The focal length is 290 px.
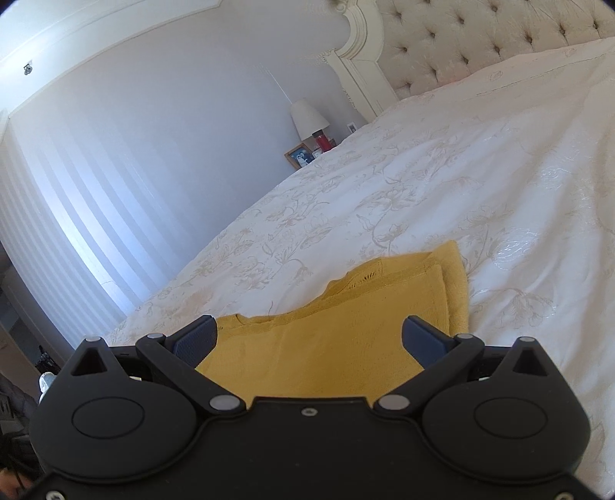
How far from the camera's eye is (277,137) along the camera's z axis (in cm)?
181.1

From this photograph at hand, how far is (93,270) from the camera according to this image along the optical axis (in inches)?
49.07

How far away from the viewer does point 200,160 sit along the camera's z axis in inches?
61.15

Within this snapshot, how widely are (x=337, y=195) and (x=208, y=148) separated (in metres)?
1.274

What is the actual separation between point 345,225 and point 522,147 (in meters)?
0.329

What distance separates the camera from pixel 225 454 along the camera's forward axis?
0.042 m

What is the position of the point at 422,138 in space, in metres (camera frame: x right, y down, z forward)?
(0.256, -0.264, 0.592)

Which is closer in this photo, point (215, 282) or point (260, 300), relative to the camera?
point (260, 300)

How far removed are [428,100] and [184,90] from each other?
4.734 ft

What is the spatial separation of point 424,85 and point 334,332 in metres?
1.258

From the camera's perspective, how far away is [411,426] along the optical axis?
0.160ft

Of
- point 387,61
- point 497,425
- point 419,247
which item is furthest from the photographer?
point 387,61

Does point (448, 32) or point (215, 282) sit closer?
point (215, 282)

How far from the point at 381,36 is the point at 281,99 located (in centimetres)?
94.9

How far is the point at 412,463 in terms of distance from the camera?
39 millimetres

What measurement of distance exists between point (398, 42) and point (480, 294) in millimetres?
1283

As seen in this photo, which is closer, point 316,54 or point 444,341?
point 444,341

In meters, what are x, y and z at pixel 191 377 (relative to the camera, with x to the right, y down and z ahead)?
(-0.031, 0.032, 0.064)

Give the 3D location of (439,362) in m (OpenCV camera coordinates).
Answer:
(0.036, 0.031, 0.072)

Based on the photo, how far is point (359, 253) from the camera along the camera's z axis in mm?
398

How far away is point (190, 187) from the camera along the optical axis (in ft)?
5.023

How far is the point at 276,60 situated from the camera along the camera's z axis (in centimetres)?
163.1

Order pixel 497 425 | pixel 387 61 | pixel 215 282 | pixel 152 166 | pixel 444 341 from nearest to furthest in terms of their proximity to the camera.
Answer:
pixel 497 425, pixel 444 341, pixel 215 282, pixel 387 61, pixel 152 166
